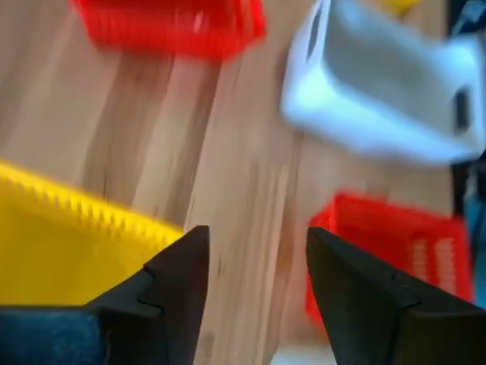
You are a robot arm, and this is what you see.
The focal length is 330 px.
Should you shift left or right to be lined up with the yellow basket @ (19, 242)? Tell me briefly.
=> The answer is left.
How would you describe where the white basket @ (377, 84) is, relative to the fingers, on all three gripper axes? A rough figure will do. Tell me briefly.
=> Travel 160 millimetres right, 36 millimetres up and 313 millimetres forward.
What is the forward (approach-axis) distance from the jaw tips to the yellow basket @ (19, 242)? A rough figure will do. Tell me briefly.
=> Looks like 98 millimetres.
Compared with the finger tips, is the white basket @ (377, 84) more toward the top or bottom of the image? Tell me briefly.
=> The white basket @ (377, 84) is closer to the top edge than the finger tips.
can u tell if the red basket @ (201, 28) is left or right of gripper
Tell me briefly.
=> Left.
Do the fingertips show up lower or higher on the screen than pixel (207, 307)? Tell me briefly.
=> The fingertips are higher in the photo.
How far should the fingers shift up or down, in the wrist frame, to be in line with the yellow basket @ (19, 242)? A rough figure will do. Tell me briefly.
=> The yellow basket @ (19, 242) is 57 millimetres down.
